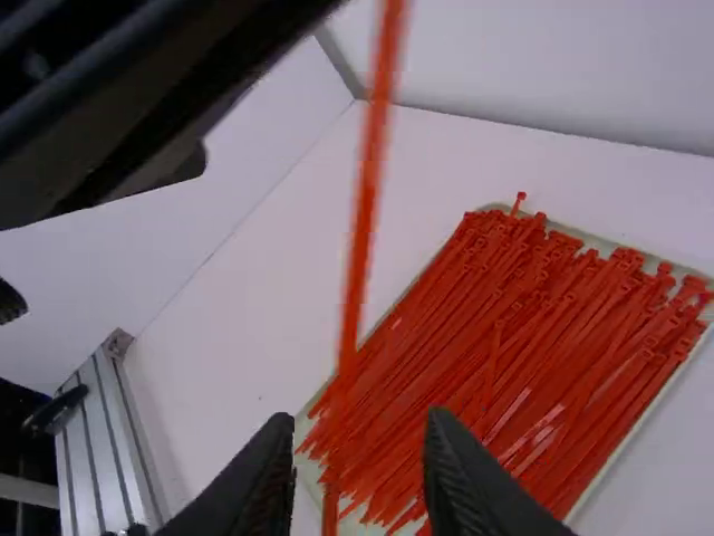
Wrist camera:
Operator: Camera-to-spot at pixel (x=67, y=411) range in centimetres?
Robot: 67.9
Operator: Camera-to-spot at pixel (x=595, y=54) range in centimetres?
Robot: 45.2
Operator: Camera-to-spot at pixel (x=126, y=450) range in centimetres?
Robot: 56.5
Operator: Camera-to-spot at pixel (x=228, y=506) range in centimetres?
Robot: 5.8
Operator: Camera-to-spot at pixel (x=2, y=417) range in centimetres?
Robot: 146.0
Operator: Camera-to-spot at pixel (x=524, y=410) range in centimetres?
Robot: 37.0
